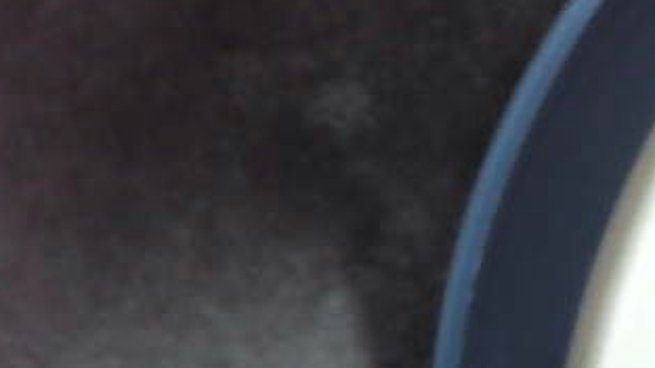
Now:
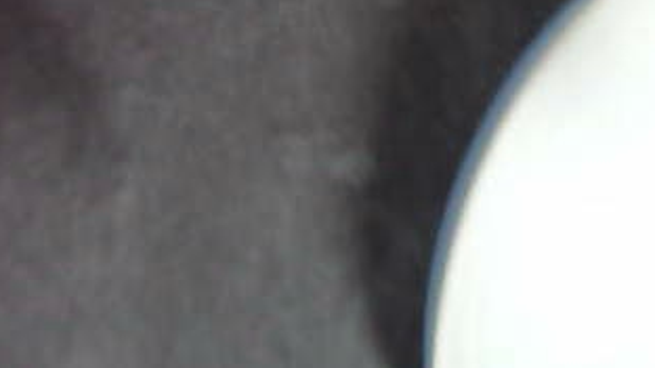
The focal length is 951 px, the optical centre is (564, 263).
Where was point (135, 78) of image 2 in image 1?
out of view
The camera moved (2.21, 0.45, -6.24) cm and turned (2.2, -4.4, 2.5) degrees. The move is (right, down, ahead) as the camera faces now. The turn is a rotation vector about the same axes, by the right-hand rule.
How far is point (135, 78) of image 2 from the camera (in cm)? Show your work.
In image 1: out of view, so can't triangulate
Depth ~ 18.4 cm
